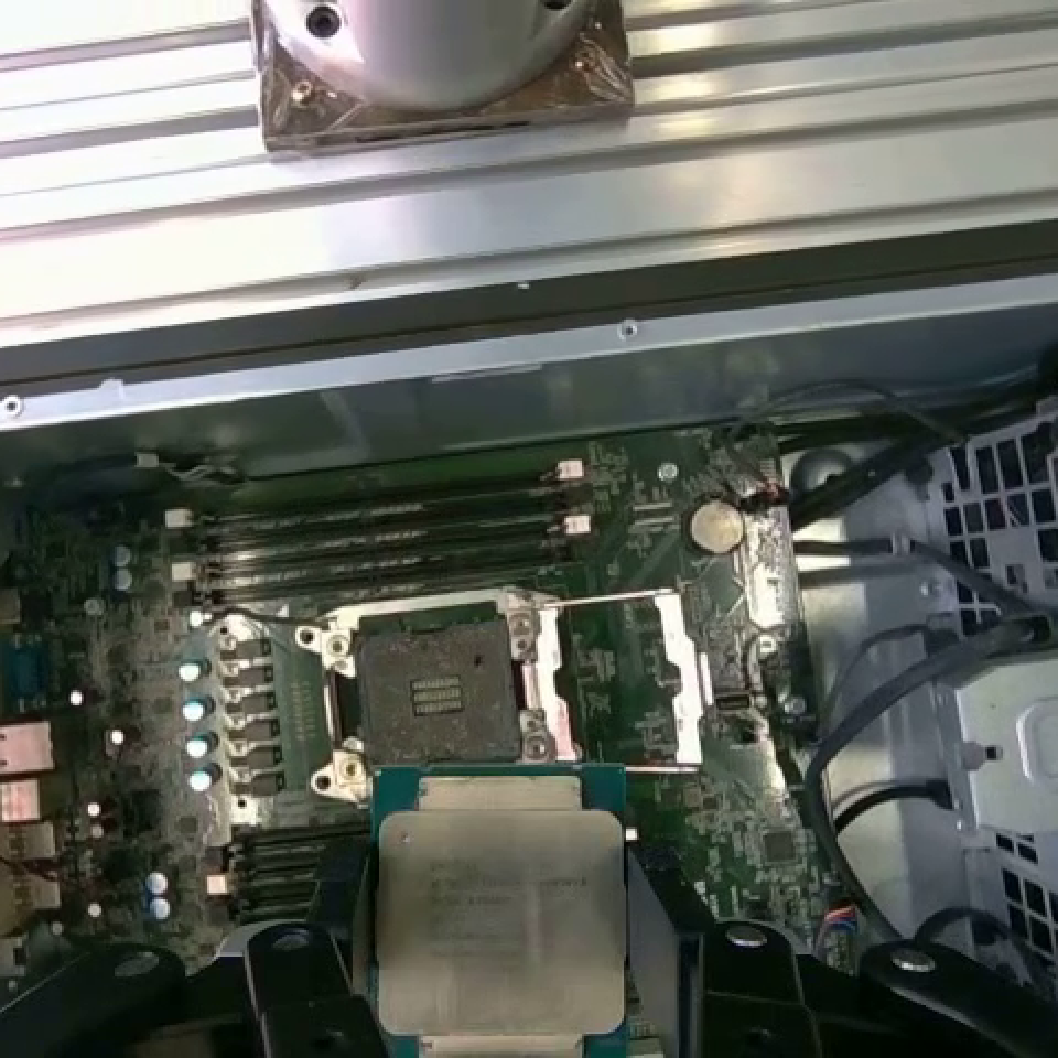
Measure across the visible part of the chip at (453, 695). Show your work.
Actual size ≈ 5.8 cm
Edge pixels: (362, 705), (515, 689)
Size in the image = √((515 - 362)² + (705 - 689)²) = 154 px
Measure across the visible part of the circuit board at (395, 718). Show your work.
Actual size ≈ 28.1 cm
Edge pixels: (53, 755), (803, 676)
Size in the image = √((803 - 53)² + (755 - 676)²) = 754 px
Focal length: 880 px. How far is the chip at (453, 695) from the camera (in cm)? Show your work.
Distance from the camera = focal length · actual size / size in the image = 880 · 5.8 / 154 = 33.1 cm
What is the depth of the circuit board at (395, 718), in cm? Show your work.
Distance from the camera = focal length · actual size / size in the image = 880 · 28.1 / 754 = 32.8 cm
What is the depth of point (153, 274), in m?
0.369
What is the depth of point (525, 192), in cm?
36.7
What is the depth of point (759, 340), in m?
0.197
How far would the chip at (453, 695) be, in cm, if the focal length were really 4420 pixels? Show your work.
Distance from the camera = focal length · actual size / size in the image = 4420 · 5.8 / 154 = 166.5 cm
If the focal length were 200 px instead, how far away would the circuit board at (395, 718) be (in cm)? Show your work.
Distance from the camera = focal length · actual size / size in the image = 200 · 28.1 / 754 = 7.5 cm
